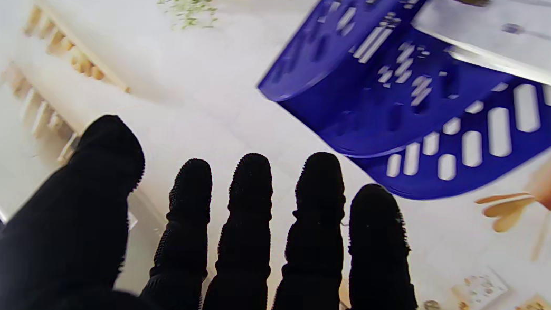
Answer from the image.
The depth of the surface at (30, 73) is 80.3 cm.
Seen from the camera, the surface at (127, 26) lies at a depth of 69.7 cm.
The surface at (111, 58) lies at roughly 71.0 cm from the camera.
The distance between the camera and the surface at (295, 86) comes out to 19.9 cm.
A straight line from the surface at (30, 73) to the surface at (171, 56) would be 52.3 cm long.
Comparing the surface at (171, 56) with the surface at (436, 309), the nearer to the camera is the surface at (436, 309).
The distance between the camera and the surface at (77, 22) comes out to 74.9 cm.
